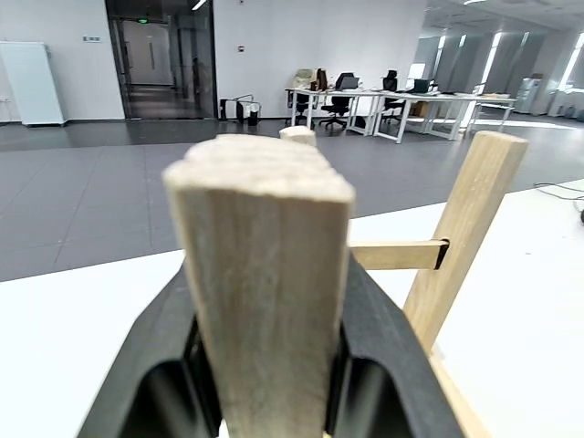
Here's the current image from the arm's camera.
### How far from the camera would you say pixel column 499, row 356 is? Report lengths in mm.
335 millimeters

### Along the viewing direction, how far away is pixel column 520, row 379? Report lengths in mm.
309 millimeters

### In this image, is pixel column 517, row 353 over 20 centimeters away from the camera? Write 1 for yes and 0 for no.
1

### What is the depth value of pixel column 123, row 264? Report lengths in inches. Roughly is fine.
17 inches

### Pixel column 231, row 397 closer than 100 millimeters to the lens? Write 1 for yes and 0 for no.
1

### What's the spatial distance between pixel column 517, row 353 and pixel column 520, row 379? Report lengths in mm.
40 millimeters

